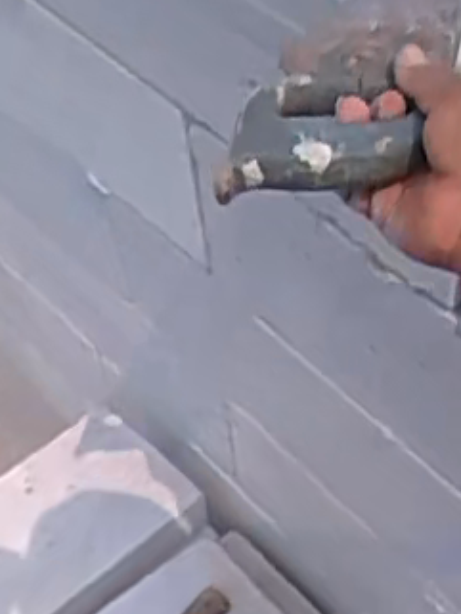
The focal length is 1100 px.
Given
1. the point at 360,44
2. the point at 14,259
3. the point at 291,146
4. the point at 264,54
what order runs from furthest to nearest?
the point at 14,259 → the point at 264,54 → the point at 360,44 → the point at 291,146

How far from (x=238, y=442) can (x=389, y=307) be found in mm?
563

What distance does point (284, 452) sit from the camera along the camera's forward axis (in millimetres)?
1268

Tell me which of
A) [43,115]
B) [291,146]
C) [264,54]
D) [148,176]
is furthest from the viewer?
[43,115]

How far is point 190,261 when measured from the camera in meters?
1.202

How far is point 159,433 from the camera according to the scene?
1.557 metres

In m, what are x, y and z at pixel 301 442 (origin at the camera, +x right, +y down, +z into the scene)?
(0.079, 0.150, 1.208)

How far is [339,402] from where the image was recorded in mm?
1042

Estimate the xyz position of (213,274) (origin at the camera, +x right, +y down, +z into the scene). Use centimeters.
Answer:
(-1.8, -3.3, 116.6)

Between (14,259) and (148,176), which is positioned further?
(14,259)

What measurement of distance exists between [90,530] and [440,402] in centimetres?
71.2

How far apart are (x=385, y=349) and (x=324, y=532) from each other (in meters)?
0.458

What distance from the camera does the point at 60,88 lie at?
4.017ft

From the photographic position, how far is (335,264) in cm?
92.7

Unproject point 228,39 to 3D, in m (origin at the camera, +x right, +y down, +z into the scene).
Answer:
(-0.001, -0.204, 0.874)

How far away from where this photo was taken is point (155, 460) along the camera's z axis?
148.1cm

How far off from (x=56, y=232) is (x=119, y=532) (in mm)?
414

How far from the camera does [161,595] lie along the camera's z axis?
1.311m

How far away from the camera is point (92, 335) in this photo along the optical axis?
1657 millimetres

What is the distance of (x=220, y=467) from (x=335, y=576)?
22.8cm

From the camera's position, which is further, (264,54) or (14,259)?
(14,259)

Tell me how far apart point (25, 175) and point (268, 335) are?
1.712 ft

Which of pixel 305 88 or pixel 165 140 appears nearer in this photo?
pixel 305 88
